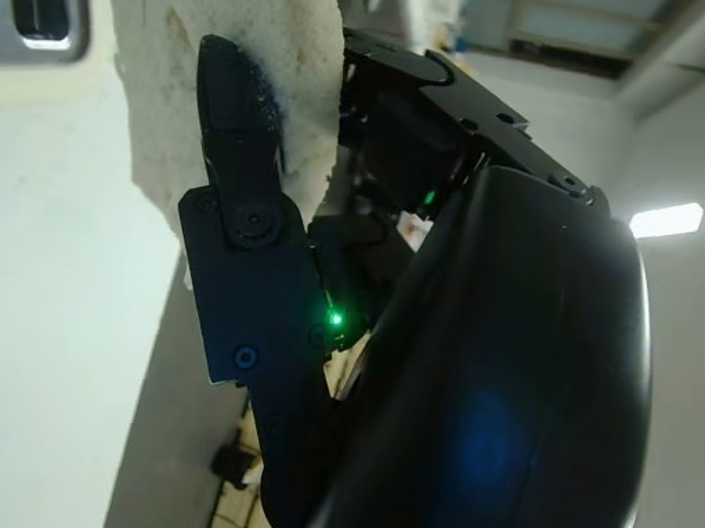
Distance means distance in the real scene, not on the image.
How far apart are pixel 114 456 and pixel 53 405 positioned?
184mm

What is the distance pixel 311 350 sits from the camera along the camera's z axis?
75 mm

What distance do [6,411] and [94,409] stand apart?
0.432 ft

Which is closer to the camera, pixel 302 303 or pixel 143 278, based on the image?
pixel 302 303

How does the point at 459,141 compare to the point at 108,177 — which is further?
the point at 108,177

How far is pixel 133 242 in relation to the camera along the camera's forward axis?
0.520 m

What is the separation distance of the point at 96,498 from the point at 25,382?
0.279m

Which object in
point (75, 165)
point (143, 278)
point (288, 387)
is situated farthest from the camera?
point (143, 278)

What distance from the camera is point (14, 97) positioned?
0.198 m

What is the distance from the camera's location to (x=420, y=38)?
1.670 meters

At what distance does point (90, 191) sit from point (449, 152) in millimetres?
460

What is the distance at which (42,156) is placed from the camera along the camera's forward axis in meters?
0.381

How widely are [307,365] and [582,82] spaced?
5961 mm

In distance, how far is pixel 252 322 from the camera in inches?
2.96

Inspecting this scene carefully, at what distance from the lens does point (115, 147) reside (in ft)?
1.490

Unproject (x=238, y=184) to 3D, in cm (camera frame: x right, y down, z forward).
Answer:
(-2.2, -1.5, 8.1)

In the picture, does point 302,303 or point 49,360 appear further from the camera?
point 49,360

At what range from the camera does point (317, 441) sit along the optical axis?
71mm

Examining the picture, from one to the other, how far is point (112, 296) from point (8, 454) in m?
0.194

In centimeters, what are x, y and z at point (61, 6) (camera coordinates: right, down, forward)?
(-14.9, -13.2, 20.8)

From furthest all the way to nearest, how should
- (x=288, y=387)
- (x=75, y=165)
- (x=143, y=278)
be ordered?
(x=143, y=278) > (x=75, y=165) > (x=288, y=387)

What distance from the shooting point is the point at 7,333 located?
0.399 meters

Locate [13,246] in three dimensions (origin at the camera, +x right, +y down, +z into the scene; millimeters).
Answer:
(-311, -16, 379)
